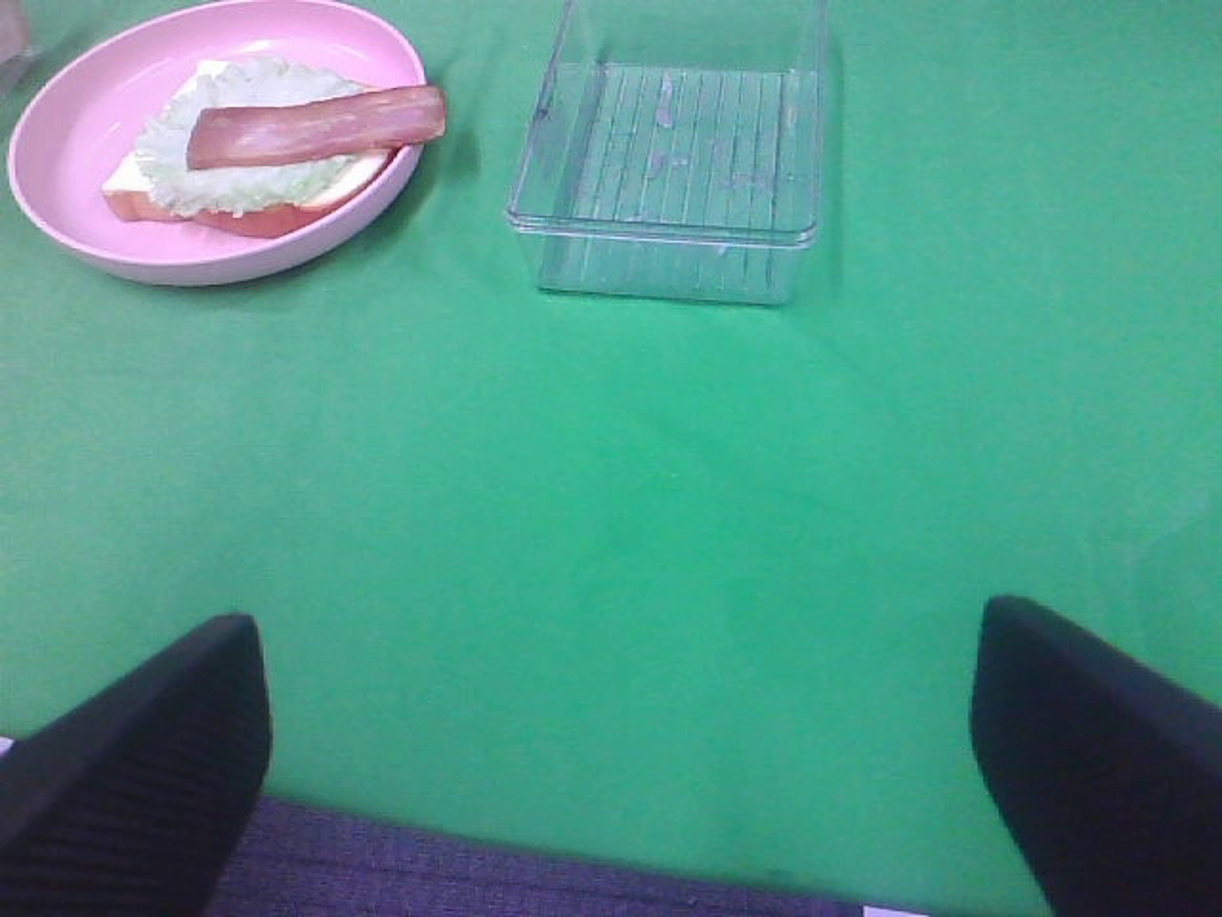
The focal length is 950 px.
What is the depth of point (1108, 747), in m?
0.093
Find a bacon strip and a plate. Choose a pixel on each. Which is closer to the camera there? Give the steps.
Bacon strip: at (384, 119), depth ≈ 44.3 cm
Plate: at (86, 115), depth ≈ 50.2 cm
Compare the depths: 44.3 < 50.2
Answer: bacon strip
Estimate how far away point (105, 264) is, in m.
0.423
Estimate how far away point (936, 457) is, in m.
0.368
